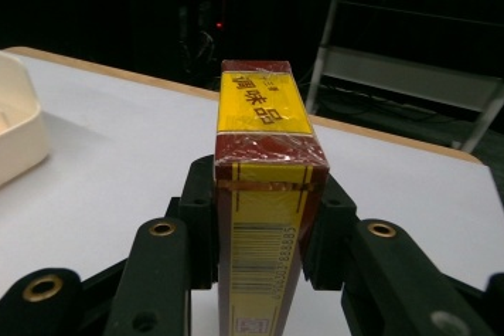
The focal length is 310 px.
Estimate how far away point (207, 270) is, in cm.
7.9
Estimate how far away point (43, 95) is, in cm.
40.4
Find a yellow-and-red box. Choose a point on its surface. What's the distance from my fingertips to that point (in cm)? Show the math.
Where the fingertips would meet: pixel (249, 179), depth ≈ 11.0 cm
Yellow-and-red box: pixel (271, 175), depth ≈ 7.0 cm
Ahead = object depth - fingertip depth = 7.0 - 11.0 = -4.0 cm
Right of the fingertips ≈ 0.2 cm
Down from the fingertips ≈ -0.2 cm
Distance = √(ahead² + right² + down²) = √((-4.0)² + 0.2² + (-0.2)²) = 4.0 cm
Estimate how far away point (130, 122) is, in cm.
36.0
